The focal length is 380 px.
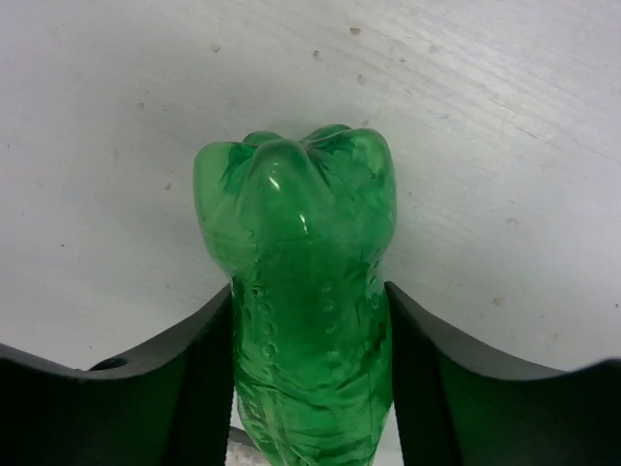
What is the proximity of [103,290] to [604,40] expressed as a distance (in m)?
0.218

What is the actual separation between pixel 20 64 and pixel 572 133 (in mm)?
205

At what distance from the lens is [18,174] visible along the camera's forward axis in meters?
0.153

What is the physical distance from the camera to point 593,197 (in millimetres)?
147

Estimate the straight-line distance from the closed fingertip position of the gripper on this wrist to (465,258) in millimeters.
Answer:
63

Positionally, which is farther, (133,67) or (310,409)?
(133,67)

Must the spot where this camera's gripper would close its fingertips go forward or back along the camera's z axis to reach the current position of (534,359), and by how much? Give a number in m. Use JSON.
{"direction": "forward", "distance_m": 0.022}

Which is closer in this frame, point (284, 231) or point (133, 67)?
point (284, 231)

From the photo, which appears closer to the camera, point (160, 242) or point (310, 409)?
point (310, 409)

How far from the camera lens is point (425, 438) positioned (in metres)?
0.081

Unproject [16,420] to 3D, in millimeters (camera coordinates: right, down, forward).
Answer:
(-28, 17, 35)

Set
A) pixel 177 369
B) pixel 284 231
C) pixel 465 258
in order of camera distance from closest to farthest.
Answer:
pixel 177 369 < pixel 284 231 < pixel 465 258

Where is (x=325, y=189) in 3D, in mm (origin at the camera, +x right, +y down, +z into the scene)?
(2, -13, 103)

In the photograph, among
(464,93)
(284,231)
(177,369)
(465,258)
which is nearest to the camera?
(177,369)

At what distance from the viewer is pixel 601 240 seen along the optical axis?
0.152 metres

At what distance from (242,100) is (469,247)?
106 mm

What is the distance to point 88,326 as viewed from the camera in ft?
0.574

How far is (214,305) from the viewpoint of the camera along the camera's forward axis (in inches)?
4.61

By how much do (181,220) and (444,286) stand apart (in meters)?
0.113

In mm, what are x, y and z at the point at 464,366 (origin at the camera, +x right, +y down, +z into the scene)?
(26, 23, 68)

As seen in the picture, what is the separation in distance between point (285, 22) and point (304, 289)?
9.3cm

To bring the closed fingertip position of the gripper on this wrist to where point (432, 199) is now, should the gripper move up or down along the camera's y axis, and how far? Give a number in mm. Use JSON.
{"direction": "up", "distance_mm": 33}

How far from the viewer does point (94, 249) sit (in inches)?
6.40

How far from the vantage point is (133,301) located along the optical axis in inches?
6.69

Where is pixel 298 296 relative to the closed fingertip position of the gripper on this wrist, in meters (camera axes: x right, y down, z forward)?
(-0.004, -0.002, -0.043)

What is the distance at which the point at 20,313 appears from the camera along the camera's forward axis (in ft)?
0.571

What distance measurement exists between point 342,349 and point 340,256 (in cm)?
2.8
